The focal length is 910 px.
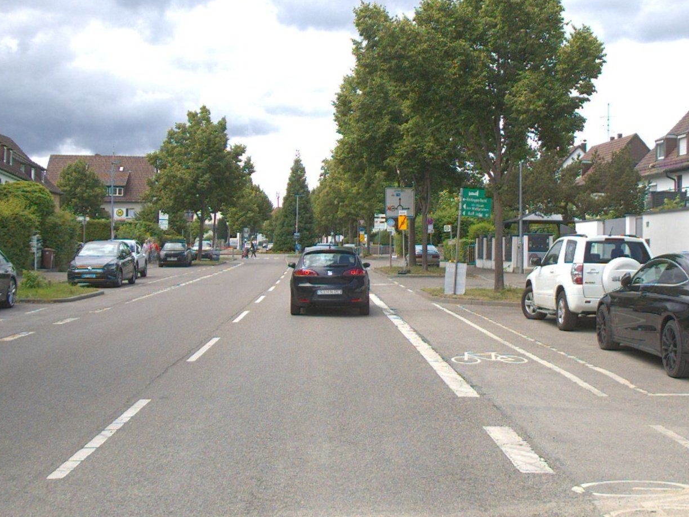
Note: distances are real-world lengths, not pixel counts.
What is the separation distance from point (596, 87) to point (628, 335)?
12.0 m

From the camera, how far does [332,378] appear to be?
1047 cm

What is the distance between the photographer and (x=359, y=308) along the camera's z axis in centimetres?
1924

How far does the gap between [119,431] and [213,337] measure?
771cm

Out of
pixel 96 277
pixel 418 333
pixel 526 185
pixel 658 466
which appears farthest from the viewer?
pixel 526 185

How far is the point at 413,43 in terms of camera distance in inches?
953

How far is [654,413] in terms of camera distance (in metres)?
8.32

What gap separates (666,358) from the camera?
38.2 ft

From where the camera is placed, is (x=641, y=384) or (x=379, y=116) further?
(x=379, y=116)

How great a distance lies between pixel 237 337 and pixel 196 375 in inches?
172

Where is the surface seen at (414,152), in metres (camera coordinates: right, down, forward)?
(3.23, -4.68, 41.97)

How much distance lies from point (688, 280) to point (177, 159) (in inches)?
2405

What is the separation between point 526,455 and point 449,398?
2517 mm

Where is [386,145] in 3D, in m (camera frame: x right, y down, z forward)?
(2.05, -5.17, 43.60)

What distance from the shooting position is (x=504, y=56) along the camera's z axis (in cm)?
2472

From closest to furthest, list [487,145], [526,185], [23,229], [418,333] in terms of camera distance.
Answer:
[418,333] → [487,145] → [23,229] → [526,185]

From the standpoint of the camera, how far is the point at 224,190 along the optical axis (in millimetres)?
69591

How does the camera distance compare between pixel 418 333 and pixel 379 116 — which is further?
pixel 379 116

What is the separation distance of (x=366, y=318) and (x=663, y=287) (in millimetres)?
8483

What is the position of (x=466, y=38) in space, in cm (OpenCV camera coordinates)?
(336, -579, 2494)

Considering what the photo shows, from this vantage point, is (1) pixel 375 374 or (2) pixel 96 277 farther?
(2) pixel 96 277

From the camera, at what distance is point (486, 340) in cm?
1461

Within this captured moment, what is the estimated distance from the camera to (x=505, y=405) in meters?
8.71
